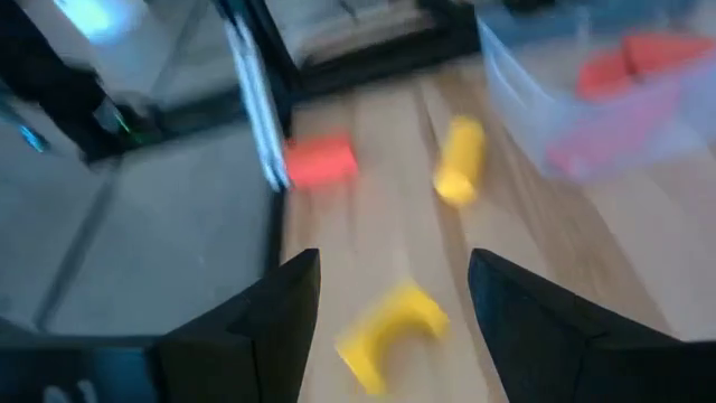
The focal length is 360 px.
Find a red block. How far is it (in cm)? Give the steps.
Position in the image: (319, 158)
Edge pixels: (286, 168), (353, 152)
Size in the image = sqrt((353 - 286)^2 + (168 - 152)^2) = 69 px
Physical size ≈ 6.3 cm
Distance from the camera = focal length * physical size / size in the image = 360 * 6.3 / 69 = 32.9 cm
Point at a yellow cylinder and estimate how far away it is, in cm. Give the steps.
Position in the image: (459, 174)
Edge pixels: (450, 203), (474, 120)
Size in the image = sqrt((474 - 450)^2 + (203 - 120)^2) = 86 px
Physical size ≈ 6.7 cm
Distance from the camera = focal length * physical size / size in the image = 360 * 6.7 / 86 = 28.0 cm
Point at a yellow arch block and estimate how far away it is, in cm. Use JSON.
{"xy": [408, 311], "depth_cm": 23.2}
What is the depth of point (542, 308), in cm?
7.0
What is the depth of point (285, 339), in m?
0.073
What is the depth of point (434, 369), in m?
0.209
